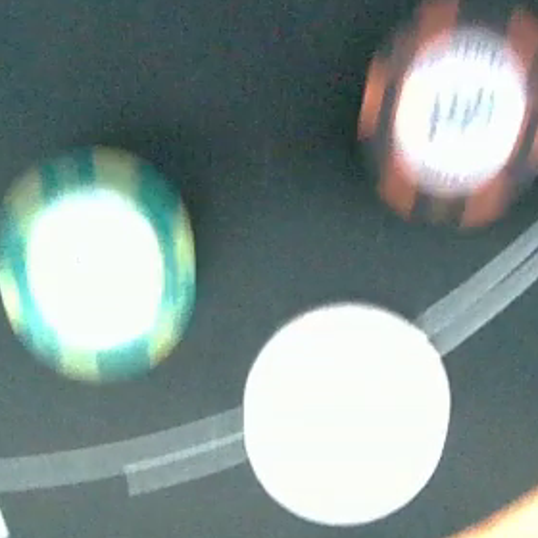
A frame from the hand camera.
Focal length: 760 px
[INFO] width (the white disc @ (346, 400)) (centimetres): 4.8
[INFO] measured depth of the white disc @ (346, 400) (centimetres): 17.4
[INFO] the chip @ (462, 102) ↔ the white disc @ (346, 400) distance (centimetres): 7.0
